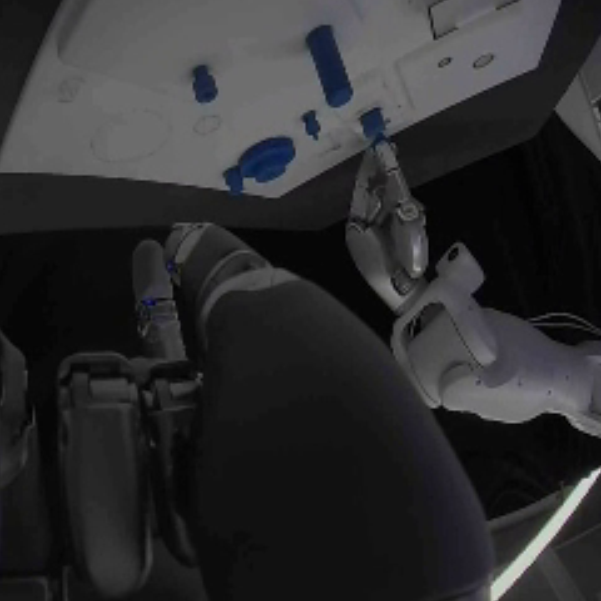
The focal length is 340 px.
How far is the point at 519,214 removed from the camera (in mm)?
1131

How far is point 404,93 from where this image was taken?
1.012 feet

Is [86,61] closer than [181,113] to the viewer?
Yes

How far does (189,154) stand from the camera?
0.916 feet

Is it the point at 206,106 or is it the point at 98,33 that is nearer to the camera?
the point at 98,33

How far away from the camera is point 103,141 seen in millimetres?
203

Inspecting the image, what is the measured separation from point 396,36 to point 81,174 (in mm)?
259

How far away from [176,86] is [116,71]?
0.134 feet

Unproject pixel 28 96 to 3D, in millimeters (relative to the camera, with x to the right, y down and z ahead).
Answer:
(-141, -93, 130)

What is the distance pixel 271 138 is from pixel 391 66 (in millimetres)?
124

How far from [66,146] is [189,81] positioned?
9.7cm

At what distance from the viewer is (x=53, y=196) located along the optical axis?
0.237 m

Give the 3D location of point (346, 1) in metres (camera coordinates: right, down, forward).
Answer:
(0.031, -0.132, 0.162)

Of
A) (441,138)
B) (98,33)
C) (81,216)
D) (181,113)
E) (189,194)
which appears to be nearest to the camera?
(98,33)

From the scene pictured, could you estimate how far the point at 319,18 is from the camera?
0.167 metres

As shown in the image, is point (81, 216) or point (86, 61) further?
point (81, 216)

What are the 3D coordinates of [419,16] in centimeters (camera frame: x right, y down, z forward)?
(9.1, -16.1, 20.7)

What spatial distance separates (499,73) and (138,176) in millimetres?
384

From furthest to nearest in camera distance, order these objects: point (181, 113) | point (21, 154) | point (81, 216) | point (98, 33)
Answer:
point (81, 216) → point (181, 113) → point (21, 154) → point (98, 33)

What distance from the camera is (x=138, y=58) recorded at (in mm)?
138

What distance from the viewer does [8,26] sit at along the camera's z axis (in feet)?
0.315

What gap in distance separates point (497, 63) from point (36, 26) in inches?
14.95

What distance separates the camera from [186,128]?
0.786 feet
